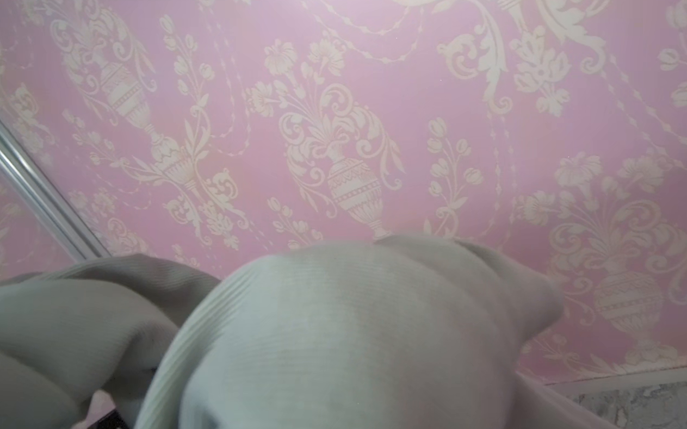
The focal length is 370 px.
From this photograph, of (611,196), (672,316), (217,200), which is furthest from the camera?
(217,200)

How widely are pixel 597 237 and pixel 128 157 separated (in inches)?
29.17

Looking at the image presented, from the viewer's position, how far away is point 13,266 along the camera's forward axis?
76.7cm

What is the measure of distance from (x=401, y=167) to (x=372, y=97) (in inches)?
3.78

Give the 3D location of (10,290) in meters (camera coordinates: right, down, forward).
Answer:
(-0.102, 0.021, 0.138)

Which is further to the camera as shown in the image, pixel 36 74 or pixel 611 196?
pixel 36 74

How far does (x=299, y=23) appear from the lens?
1.442 feet

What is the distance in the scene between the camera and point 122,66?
0.590m

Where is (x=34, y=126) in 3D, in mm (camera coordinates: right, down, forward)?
(-545, -156, 743)

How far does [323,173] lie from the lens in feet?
1.771

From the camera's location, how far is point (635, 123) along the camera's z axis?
1.121 feet

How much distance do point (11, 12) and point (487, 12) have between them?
0.721 meters

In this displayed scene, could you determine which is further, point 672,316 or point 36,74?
point 36,74

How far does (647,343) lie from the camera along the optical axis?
0.469 metres

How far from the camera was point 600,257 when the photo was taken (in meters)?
0.434

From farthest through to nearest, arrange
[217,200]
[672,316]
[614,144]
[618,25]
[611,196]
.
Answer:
[217,200]
[672,316]
[611,196]
[614,144]
[618,25]

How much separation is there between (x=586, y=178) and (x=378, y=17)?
302 millimetres

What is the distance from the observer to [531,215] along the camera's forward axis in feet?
1.455

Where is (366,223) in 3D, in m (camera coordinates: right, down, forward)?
(0.038, 0.010, 0.555)

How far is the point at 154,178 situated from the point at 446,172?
0.507 m

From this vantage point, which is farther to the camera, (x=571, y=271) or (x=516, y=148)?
(x=571, y=271)

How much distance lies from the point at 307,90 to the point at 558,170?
1.087 ft

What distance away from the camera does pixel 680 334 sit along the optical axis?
443 mm
